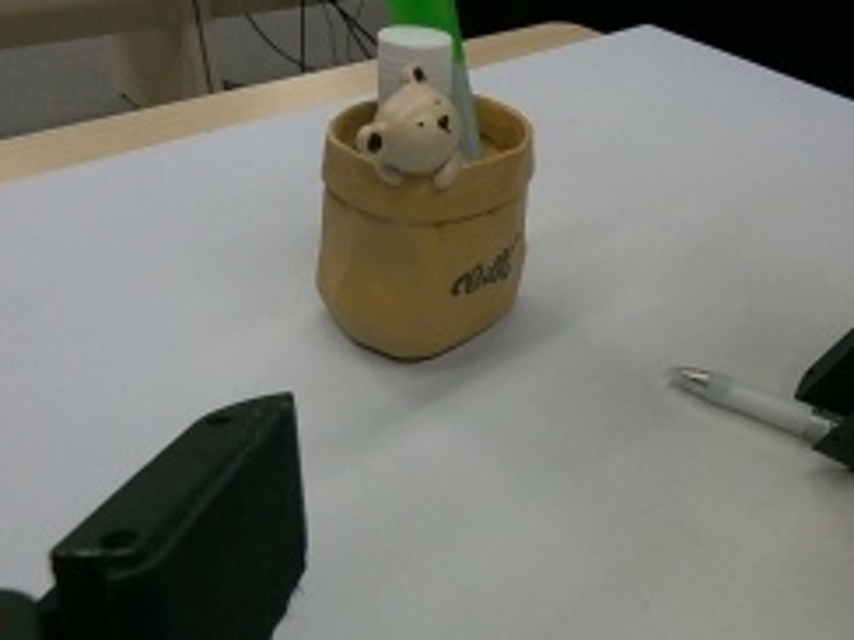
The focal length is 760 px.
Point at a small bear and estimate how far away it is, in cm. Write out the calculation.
Pixel: (411, 134)
Endpoints: (379, 108), (459, 165)
Apparent size = √((459 - 379)² + (165 - 108)²) = 98 px
Physical size ≈ 3.1 cm
Distance = focal length · physical size / apparent size = 760 · 3.1 / 98 = 24.0 cm
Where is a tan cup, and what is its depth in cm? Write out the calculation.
Pixel: (421, 250)
Endpoints: (323, 221), (522, 233)
Apparent size = √((522 - 323)² + (233 - 221)²) = 199 px
Physical size ≈ 7.4 cm
Distance = focal length · physical size / apparent size = 760 · 7.4 / 199 = 28.3 cm
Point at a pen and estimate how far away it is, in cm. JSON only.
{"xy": [715, 389], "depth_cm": 29.0}
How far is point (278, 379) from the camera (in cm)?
28.2
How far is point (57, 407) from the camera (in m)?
0.262
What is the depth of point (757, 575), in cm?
23.6
